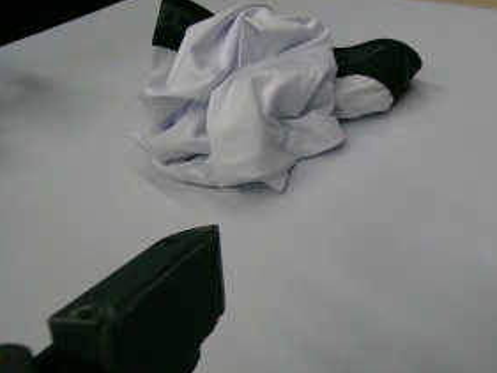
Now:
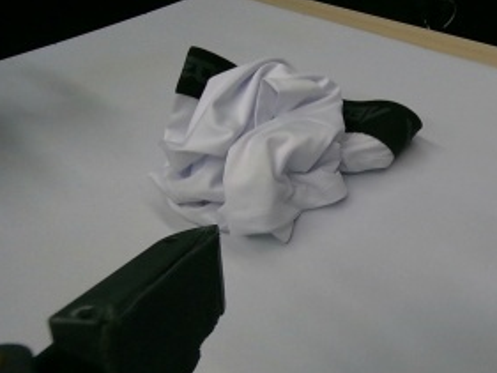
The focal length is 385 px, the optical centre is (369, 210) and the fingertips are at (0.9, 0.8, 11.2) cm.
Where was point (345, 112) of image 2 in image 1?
[338, 56]
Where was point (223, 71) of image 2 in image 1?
[202, 20]
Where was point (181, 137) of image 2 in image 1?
[163, 92]
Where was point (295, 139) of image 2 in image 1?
[282, 76]
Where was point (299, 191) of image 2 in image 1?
[292, 138]
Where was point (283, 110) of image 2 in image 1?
[269, 53]
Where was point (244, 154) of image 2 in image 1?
[228, 95]
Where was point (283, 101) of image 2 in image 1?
[268, 43]
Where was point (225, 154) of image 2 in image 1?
[207, 98]
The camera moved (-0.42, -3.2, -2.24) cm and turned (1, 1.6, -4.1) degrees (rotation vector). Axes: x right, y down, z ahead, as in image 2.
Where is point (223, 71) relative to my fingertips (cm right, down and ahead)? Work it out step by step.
Same point in image 1: (202, 20)
Lens distortion: small
Corrected for the turn = (202, 20) rotated by (-1, -1.6, 4.1) degrees = (205, 14)
Shift in y = 14 - 71 = -57 px
Pixels from centre = 14 - 210 = -196 px
Depth = (focal length * move down - pixels from centre * move ahead) / shift = (385 * (-3.2) - (-196) * (-2.24)) / (-57) = (-1232 - 439.04) / (-57) = -1671.04 / (-57) = 29.3 cm
Right of the camera = (x - centre x) * depth / focal length = (223 - 369) * 29.3 / 385 = -11.1 cm
Down from the camera = (y - centre y) * depth / focal length = (71 - 210) * 29.3 / 385 = -10.6 cm
Offset = (right, down, depth) - fingertips = (-11.1, -10.6, 29.3) - (0.9, 0.8, 11.2) = (-12.0, -11.4, 18.1) cm
Between the fingers? no
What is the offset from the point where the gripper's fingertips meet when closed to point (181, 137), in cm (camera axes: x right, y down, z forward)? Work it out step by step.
Same point in image 1: (163, 92)
Lens distortion: small
Corrected for the turn = (163, 92) rotated by (-1, -1.6, 4.1) degrees = (159, 83)
Shift in y = 83 - 137 = -54 px
Pixels from centre = 83 - 210 = -127 px
Depth = (focal length * move down - pixels from centre * move ahead) / shift = (385 * (-3.2) - (-127) * (-2.24)) / (-54) = (-1232 - 284.48) / (-54) = -1516.48 / (-54) = 28.1 cm
Right of the camera: about -13.8 cm
Down from the camera: about -5.4 cm
Offset = (right, down, depth) - fingertips = (-13.8, -5.4, 28.1) - (0.9, 0.8, 11.2) = (-14.7, -6.2, 16.9) cm
Between the fingers? no
